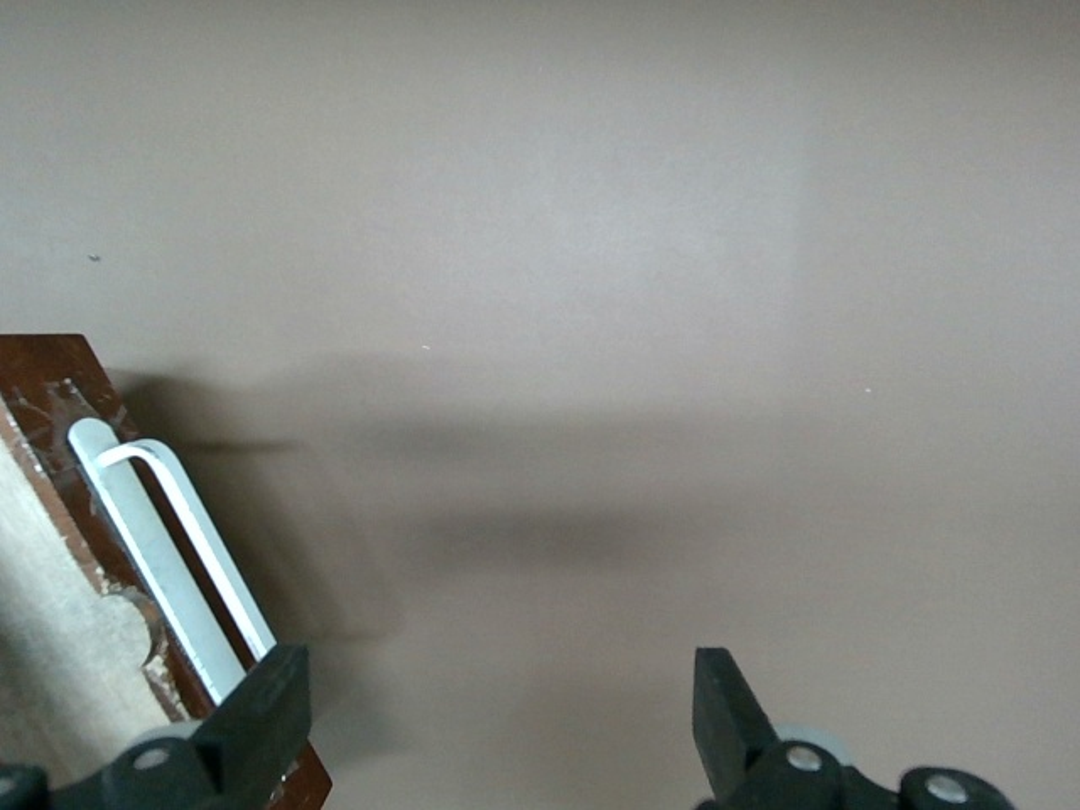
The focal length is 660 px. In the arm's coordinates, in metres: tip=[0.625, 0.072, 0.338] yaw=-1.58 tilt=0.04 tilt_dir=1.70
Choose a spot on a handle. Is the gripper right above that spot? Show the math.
Handle: pixel (169, 557)
Going straight down, the gripper lands at: (545, 405)
Error right in the image ≈ -0.211 m
Error up in the image ≈ -0.064 m
Image right, in the arm's axes = (cos(yaw), sin(yaw)) = (cos(-1.58), sin(-1.58)) = (-0.009, -1.000)
Image up, in the arm's axes = (-sin(yaw), cos(yaw)) = (1.000, -0.009)
Move = error right × image right + error up × image up = -0.211 × (-0.009, -1.000) + (-0.064) × (1.000, -0.009) = (-0.062, 0.212) m
Target = tip + move = (0.625, 0.072) + (-0.062, 0.212) = (0.563, 0.284) m
Length of the move = √((-0.062)² + 0.212²) = 0.221 m
Lined up (within 0.02 m)? 0.221 ≥ 0.02, so no
